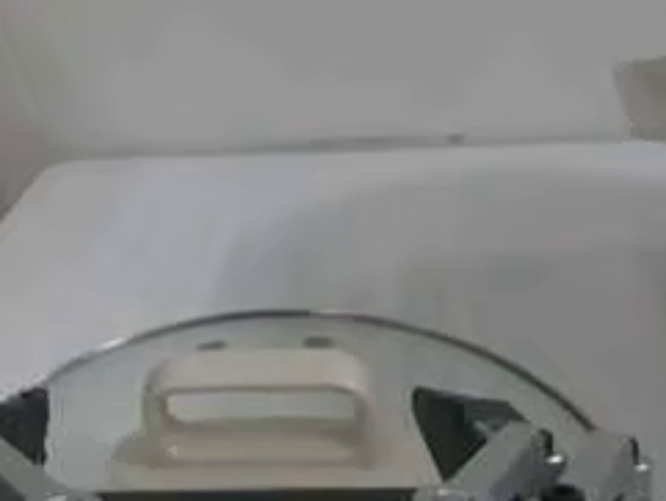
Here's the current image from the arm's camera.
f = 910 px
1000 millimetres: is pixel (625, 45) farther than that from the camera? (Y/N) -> N
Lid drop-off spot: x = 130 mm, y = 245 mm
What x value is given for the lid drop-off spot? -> 130 mm
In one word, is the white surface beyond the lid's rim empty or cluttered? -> Empty
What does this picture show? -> A clear round lid with a thin metal rim and a cream handle sits close to the camera, with dark and grey gripper parts at the bottom edge and a plain white surface behind.
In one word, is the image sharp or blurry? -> Blurry
